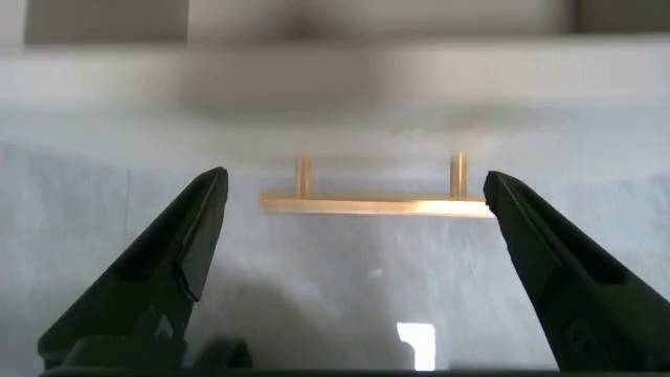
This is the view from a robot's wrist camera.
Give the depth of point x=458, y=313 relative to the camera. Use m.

0.271 m

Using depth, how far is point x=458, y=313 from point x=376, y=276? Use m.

0.070 m

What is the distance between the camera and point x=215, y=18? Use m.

0.289 m

